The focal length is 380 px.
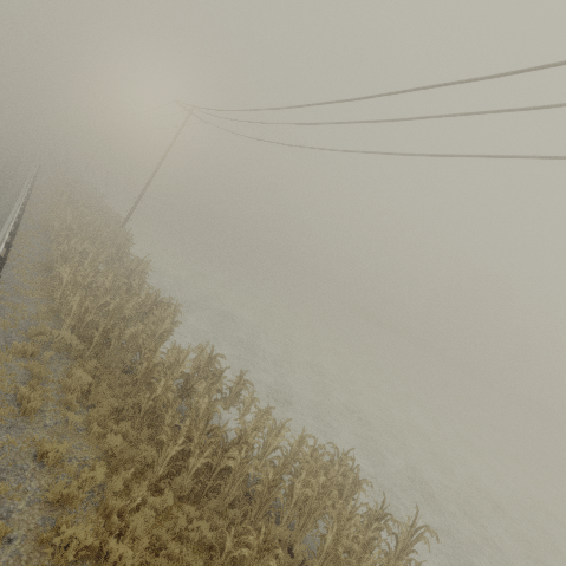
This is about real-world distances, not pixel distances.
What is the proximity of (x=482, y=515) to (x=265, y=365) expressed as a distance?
39.6 ft

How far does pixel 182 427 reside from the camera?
408 inches

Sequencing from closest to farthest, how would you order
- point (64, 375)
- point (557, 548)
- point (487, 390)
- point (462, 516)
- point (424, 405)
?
1. point (64, 375)
2. point (462, 516)
3. point (557, 548)
4. point (424, 405)
5. point (487, 390)

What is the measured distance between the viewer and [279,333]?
29.6 m

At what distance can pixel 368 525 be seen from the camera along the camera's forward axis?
9949mm

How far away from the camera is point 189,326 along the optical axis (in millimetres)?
21373

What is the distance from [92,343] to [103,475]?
522 cm

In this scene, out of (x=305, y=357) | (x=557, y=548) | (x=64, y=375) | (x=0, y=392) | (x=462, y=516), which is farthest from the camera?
(x=305, y=357)

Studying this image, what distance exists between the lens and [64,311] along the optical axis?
45.3 ft

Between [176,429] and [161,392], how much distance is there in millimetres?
1176

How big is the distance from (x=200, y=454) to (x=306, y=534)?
3.30 metres

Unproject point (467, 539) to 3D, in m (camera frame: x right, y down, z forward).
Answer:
(6.80, 9.36, 14.03)

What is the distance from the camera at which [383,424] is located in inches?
845

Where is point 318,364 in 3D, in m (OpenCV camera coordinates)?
(2.58, 5.66, 26.74)

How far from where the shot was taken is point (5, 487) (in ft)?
24.6

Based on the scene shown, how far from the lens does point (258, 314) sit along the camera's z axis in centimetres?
3243

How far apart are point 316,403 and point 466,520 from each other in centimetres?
787

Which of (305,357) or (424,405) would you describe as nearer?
(305,357)

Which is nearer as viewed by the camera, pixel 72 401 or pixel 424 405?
pixel 72 401

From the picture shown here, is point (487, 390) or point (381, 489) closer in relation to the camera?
point (381, 489)
